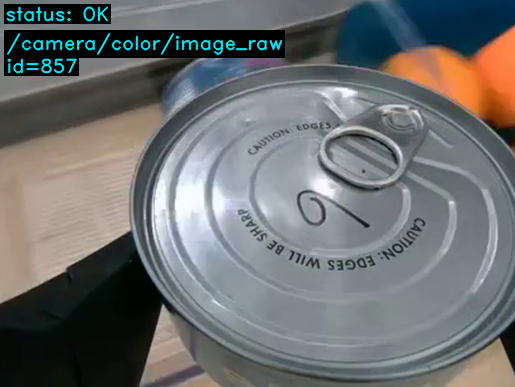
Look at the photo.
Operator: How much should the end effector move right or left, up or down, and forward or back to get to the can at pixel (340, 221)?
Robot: right: 0.003 meters, up: 0.019 meters, back: 0.026 meters
